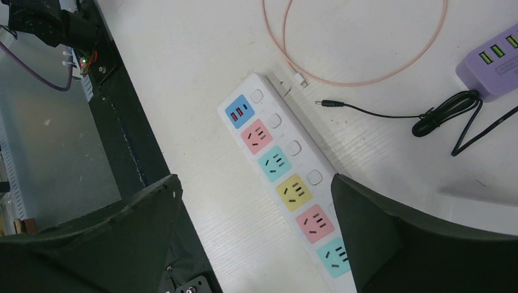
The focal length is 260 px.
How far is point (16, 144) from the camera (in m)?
0.669
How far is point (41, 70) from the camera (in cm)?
62.2
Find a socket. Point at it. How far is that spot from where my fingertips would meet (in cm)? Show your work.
Where the fingertips would meet: pixel (257, 180), depth ≈ 14.9 cm
Socket: pixel (313, 222), depth ≈ 29.4 cm
Ahead = object depth − fingertip depth = 29.4 − 14.9 = 14.5 cm
Right of the fingertips ≈ 6.2 cm
Down from the fingertips ≈ 6.4 cm
Distance = √(ahead² + right² + down²) = √(14.5² + 6.2² + 6.4²) = 17.0 cm
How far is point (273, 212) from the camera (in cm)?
34.5
